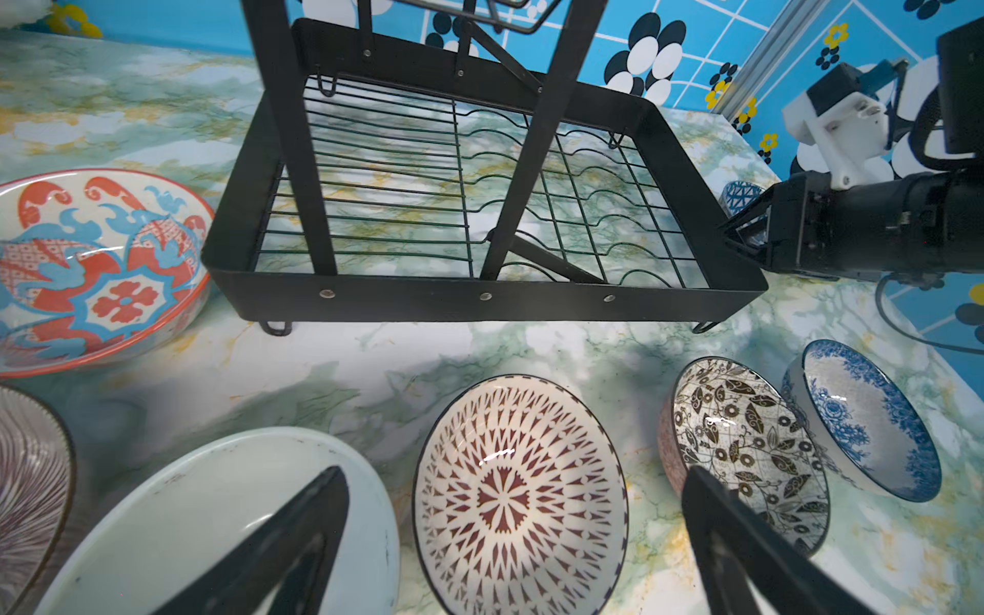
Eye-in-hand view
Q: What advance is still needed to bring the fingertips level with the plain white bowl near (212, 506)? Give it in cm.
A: 4.6 centimetres ahead.
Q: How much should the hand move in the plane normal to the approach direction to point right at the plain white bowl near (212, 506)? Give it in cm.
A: Shift 14.9 centimetres left and 8.1 centimetres down.
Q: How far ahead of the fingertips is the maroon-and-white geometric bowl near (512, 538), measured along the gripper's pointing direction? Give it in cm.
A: The maroon-and-white geometric bowl near (512, 538): 6.2 centimetres.
